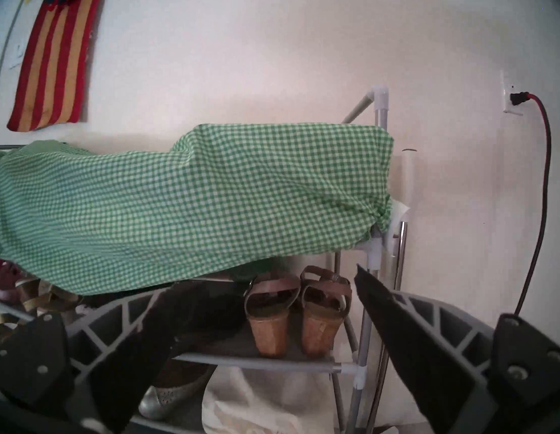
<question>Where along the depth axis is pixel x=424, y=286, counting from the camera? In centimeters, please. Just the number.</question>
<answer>58</answer>
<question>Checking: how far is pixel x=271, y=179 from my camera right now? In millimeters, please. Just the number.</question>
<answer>240</answer>
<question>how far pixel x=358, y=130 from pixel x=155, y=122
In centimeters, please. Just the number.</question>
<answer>54</answer>
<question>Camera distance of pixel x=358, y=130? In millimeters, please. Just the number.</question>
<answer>242</answer>
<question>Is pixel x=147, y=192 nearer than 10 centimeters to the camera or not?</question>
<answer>No</answer>
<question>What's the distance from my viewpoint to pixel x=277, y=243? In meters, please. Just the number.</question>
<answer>0.25</answer>
